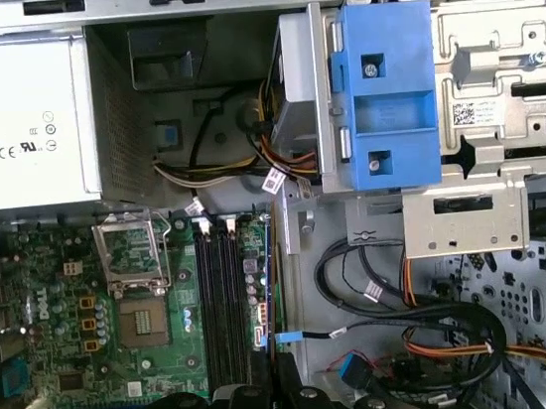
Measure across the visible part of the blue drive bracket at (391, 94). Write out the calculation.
Physical span: about 4.1 cm
Edges: (344, 98), (435, 92)
Apparent span = sqrt((435 - 344)^2 + (98 - 92)^2) = 91 px
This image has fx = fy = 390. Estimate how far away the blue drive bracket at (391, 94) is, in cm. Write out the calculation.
Distance = focal length * physical span / apparent span = 390 * 4.1 / 91 = 17.6 cm
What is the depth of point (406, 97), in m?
0.18
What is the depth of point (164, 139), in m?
0.33
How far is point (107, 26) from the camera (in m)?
0.18
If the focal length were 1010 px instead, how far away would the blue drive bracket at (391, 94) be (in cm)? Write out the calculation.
Distance = focal length * physical span / apparent span = 1010 * 4.1 / 91 = 45.5 cm
